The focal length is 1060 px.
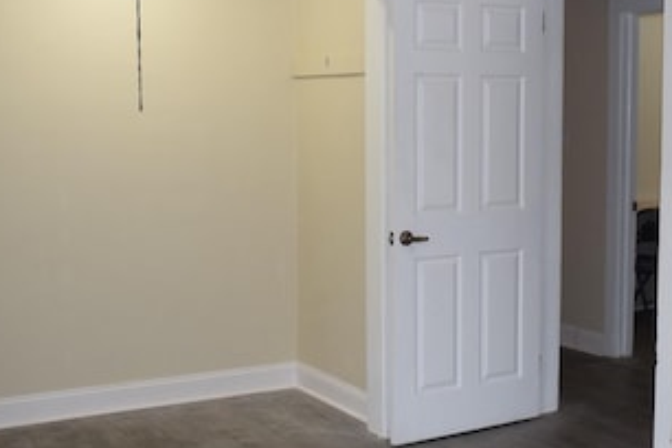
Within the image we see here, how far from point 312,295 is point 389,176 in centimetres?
120

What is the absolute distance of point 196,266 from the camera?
559cm

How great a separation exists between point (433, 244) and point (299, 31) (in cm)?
159

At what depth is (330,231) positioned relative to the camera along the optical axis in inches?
216

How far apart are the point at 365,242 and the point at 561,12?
145 centimetres

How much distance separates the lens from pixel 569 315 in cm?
669

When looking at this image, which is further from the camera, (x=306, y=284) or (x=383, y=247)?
(x=306, y=284)

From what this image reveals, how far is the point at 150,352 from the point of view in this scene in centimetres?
550

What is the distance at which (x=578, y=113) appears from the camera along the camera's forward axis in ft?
21.3

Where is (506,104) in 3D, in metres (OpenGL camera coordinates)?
(0.79, 0.55, -4.85)

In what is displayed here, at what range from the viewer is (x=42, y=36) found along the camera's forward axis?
515 cm

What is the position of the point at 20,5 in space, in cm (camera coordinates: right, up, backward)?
(-147, 103, -511)

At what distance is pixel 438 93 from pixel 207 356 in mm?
1949

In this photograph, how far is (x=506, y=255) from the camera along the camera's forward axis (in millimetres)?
4911

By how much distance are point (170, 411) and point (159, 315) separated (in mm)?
492

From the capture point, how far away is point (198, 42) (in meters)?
5.50

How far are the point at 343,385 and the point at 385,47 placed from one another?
68.5 inches

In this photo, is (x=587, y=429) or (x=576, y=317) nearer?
(x=587, y=429)

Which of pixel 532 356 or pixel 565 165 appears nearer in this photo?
pixel 532 356

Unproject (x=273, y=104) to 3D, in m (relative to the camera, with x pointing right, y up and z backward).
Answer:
(-0.33, 0.64, -5.70)

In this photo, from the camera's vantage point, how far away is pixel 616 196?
20.8 feet
